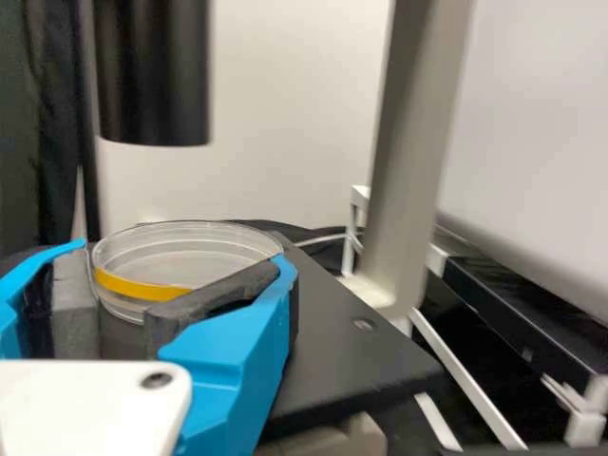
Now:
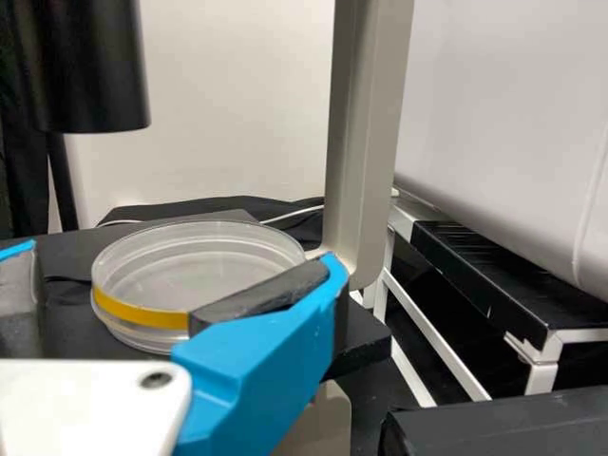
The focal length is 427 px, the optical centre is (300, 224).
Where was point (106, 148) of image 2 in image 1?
[137, 164]
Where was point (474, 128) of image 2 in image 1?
[516, 166]
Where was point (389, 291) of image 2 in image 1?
[413, 325]
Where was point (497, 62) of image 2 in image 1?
[543, 102]
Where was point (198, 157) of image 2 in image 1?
[224, 178]
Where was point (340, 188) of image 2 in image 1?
[381, 216]
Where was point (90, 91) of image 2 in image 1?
[161, 105]
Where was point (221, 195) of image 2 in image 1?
[244, 217]
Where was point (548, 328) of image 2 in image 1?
[592, 372]
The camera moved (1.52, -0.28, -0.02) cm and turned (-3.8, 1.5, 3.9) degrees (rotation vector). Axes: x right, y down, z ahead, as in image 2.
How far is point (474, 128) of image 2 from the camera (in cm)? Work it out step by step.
In image 1: (516, 166)
Lens distortion: small
Corrected for the turn = (516, 166) rotated by (3.8, -1.5, -3.9) degrees = (499, 124)
Disparity in x = 499 - 474 = 25 px
Pixels from centre = 499 - 300 = 199 px
Depth = (focal length * move right - pixels from centre * move ahead) / disparity = (427 * 1.52 - 199 * (-0.02)) / 25 = (649.04 - (-3.98)) / 25 = 653.02 / 25 = 26.1 cm
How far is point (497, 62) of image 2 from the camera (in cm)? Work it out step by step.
In image 1: (543, 102)
Lens distortion: small
Corrected for the turn = (543, 102) rotated by (3.8, -1.5, -3.9) degrees = (524, 57)
Disparity in x = 524 - 497 = 27 px
Pixels from centre = 524 - 300 = 224 px
Depth = (focal length * move right - pixels from centre * move ahead) / disparity = (427 * 1.52 - 224 * (-0.02)) / 27 = (649.04 - (-4.48)) / 27 = 653.52 / 27 = 24.2 cm
